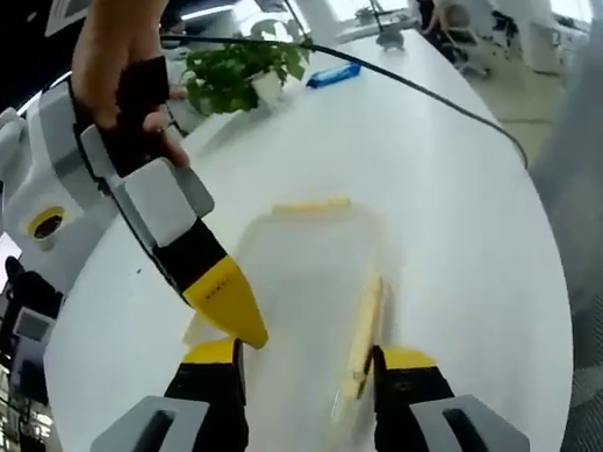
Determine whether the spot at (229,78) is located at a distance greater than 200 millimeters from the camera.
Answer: yes
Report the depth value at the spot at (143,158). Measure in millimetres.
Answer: I'd estimate 93 millimeters.
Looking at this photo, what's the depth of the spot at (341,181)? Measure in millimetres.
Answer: I'd estimate 306 millimeters.
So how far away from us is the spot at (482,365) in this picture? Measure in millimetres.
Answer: Maybe 112 millimeters.
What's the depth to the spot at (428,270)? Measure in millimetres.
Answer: It's 181 millimeters away.
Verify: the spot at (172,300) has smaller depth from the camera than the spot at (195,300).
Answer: no
